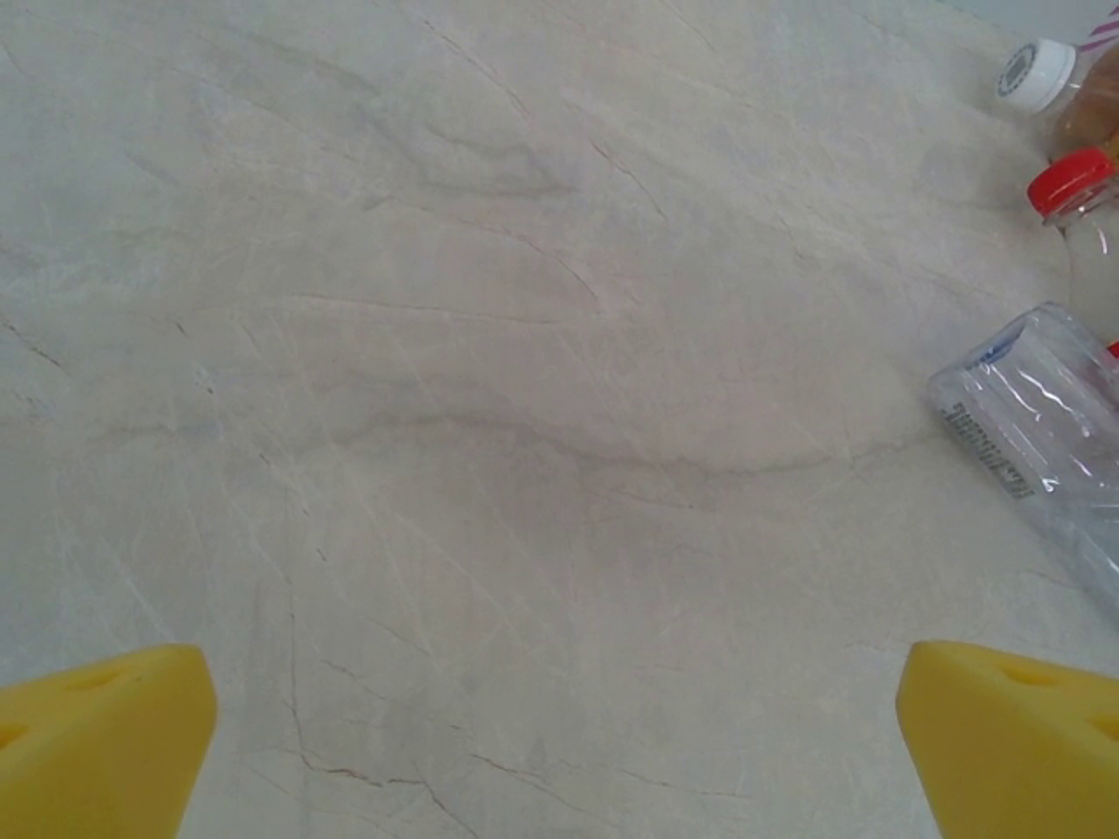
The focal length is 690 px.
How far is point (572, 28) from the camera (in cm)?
33.6
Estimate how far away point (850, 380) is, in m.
0.28
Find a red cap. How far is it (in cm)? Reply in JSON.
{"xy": [1081, 170], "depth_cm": 29.0}
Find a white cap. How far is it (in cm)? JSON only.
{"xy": [1039, 70], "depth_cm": 31.3}
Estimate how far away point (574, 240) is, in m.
0.29
